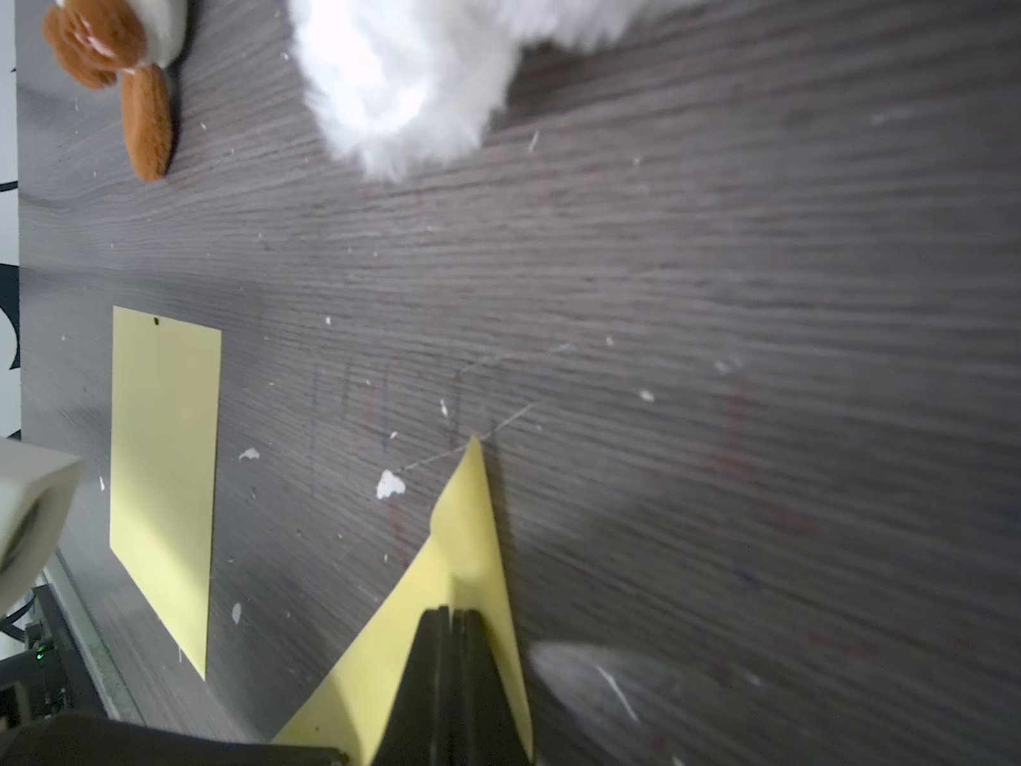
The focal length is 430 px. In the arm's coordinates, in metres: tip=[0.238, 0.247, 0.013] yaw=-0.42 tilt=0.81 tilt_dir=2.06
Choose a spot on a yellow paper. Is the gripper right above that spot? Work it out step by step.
Yellow paper: pixel (169, 355)
Spot straight below the gripper: (472, 625)
Offset right in the picture ≈ -0.179 m
Offset up in the picture ≈ 0.064 m
Picture right, in the arm's axes = (cos(yaw), sin(yaw)) = (cos(-0.42), sin(-0.42)) = (0.913, -0.408)
Picture up, in the arm's axes = (-sin(yaw), cos(yaw)) = (0.408, 0.913)
Move = offset right × picture right + offset up × picture up = -0.179 × (0.913, -0.408) + 0.064 × (0.408, 0.913) = (-0.137, 0.131) m
Goal = tip + move = (0.238, 0.247) + (-0.137, 0.131) = (0.101, 0.378) m
Distance to move = √((-0.137)² + 0.131²) = 0.190 m
Lined up (within 0.02 m)? 0.190 ≥ 0.02, so no
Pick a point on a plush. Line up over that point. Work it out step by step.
Plush: pixel (113, 41)
Spot straight below the gripper: (472, 625)
Offset right in the picture ≈ -0.144 m
Offset up in the picture ≈ 0.171 m
Picture right, in the arm's axes = (cos(yaw), sin(yaw)) = (cos(-0.42), sin(-0.42)) = (0.913, -0.408)
Picture up, in the arm's axes = (-sin(yaw), cos(yaw)) = (0.408, 0.913)
Move = offset right × picture right + offset up × picture up = -0.144 × (0.913, -0.408) + 0.171 × (0.408, 0.913) = (-0.062, 0.215) m
Goal = tip + move = (0.238, 0.247) + (-0.062, 0.215) = (0.176, 0.462) m
Distance to move = √((-0.062)² + 0.215²) = 0.224 m
Lined up before the move (within 0.02 m)? 0.224 ≥ 0.02, so no
